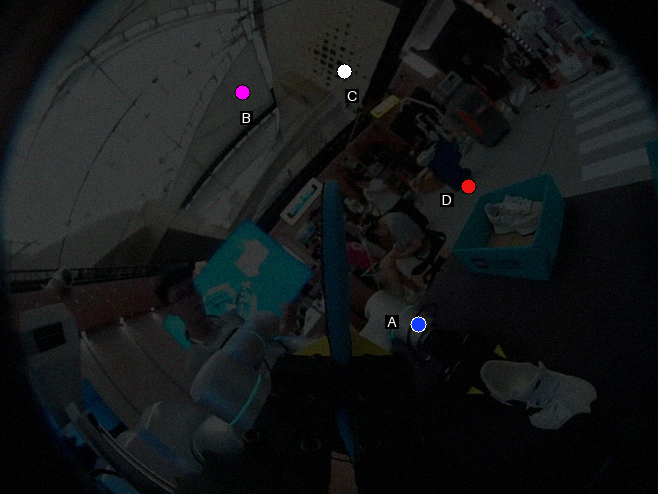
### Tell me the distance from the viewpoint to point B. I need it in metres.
3.50 metres

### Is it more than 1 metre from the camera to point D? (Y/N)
Y

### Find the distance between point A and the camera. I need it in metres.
0.47 metres

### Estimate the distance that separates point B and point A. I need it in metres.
5.47 metres

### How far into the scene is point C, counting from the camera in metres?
4.27 metres

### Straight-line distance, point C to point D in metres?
4.42 metres

